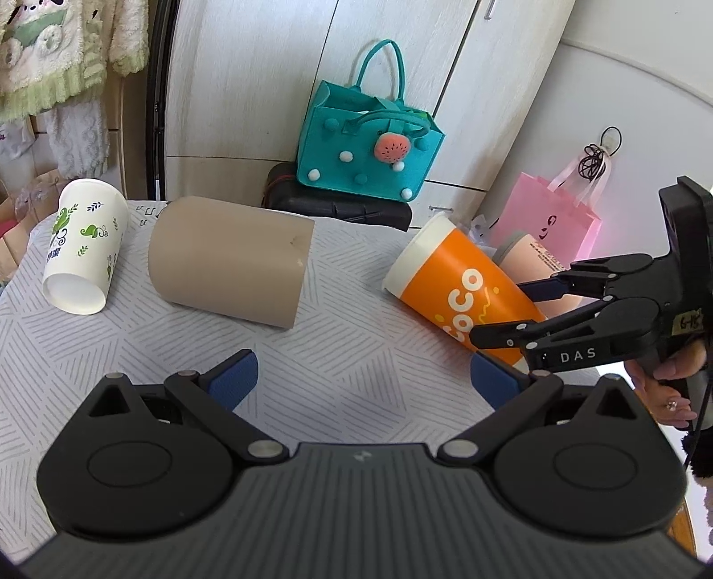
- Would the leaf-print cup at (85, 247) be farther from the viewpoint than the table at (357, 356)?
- No.
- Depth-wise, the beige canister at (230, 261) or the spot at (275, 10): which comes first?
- The beige canister at (230, 261).
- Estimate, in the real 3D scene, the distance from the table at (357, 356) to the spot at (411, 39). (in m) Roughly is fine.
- 0.77 metres.
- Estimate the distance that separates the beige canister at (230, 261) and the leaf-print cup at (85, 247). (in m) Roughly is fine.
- 0.10 metres.
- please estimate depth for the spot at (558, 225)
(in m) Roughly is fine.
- 0.76 metres.
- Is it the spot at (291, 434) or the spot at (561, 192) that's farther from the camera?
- The spot at (561, 192).
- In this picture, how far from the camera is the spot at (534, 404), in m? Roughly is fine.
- 0.07 metres.
